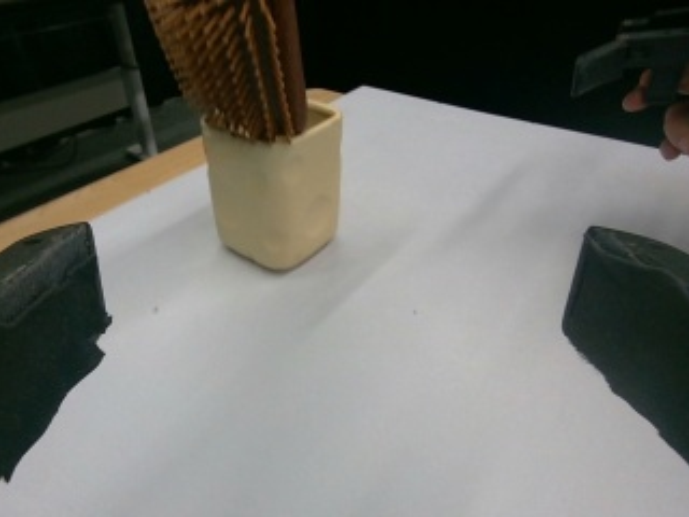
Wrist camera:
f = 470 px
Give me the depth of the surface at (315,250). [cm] The range from the camera to the surface at (315,250) is 37.9 cm.
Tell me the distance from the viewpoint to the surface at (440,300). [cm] The distance between the lens and the surface at (440,300) is 35.0 cm.
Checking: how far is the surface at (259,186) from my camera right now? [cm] The camera is separated from the surface at (259,186) by 31.5 cm.
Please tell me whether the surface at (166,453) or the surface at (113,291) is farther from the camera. Given the surface at (166,453) and the surface at (113,291), the farther one from the lens is the surface at (113,291).
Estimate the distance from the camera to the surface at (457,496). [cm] In this image, the depth of the surface at (457,496) is roughly 23.7 cm.
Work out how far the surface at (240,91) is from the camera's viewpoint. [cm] From the lens, the surface at (240,91) is about 26.5 cm away.
